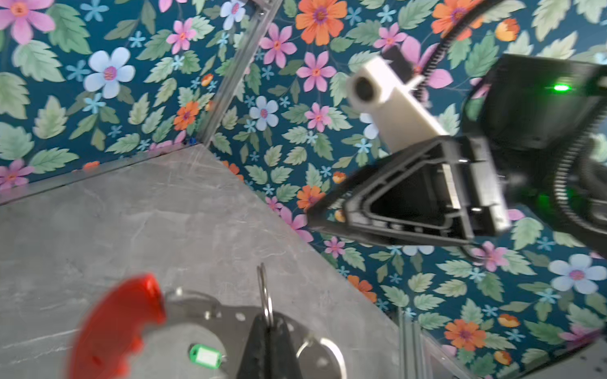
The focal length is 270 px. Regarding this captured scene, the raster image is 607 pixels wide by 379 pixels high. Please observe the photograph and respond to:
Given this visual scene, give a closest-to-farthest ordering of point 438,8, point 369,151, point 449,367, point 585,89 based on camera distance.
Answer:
point 585,89 < point 438,8 < point 369,151 < point 449,367

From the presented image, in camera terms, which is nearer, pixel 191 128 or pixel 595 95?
pixel 595 95

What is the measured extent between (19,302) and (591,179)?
1.887ft

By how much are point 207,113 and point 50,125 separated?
402 mm

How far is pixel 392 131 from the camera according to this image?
0.224 meters

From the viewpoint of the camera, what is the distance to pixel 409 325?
781 mm

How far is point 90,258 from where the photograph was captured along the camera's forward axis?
0.386m

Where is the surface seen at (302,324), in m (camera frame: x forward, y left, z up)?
(0.554, 0.007, -0.248)

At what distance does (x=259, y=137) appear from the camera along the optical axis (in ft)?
2.543

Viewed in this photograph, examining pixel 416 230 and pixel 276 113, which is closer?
pixel 416 230

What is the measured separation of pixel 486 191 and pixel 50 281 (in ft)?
1.597

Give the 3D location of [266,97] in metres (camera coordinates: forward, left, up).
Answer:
(0.730, 0.106, 0.239)

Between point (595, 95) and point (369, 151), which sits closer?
point (595, 95)

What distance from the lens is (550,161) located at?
0.226 meters

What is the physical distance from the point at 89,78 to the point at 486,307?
3.138ft

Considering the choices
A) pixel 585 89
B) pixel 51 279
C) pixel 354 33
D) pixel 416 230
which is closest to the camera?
pixel 416 230

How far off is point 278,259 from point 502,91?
530 millimetres

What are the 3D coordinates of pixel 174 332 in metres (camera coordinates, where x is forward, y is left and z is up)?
(0.395, 0.192, -0.197)

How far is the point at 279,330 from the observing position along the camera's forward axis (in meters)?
0.085

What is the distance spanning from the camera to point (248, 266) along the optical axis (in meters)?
0.575

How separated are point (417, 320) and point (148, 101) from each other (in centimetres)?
85.5

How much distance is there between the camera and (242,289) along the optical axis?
0.524m

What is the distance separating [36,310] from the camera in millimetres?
307
